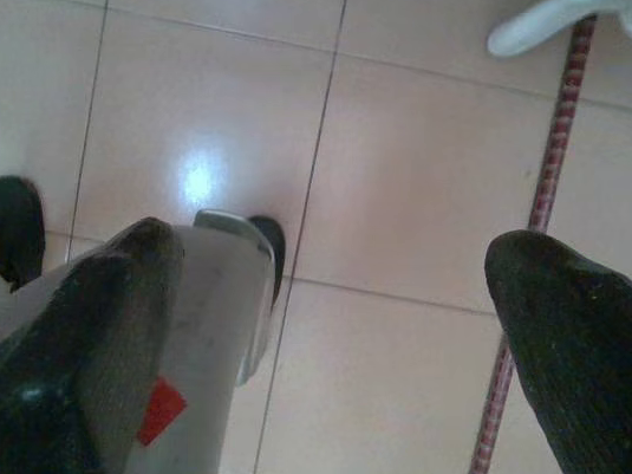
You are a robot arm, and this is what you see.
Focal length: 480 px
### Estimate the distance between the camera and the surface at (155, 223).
3.9 inches

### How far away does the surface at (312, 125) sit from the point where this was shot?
24.0 inches

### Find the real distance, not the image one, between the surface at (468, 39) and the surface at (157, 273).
24.6 inches

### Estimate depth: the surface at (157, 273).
3.2 inches

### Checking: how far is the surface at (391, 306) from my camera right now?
25.8 inches

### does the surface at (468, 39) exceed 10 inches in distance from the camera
yes

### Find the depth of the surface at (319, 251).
24.7 inches

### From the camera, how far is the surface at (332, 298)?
25.1 inches

